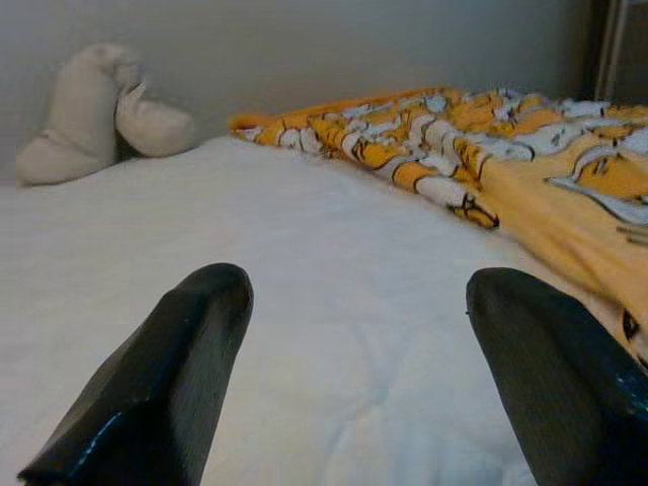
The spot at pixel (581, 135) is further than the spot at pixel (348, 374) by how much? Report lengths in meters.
0.333 metres
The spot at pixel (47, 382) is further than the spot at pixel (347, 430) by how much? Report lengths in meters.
0.074 metres
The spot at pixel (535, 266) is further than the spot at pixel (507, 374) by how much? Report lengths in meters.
0.337 metres
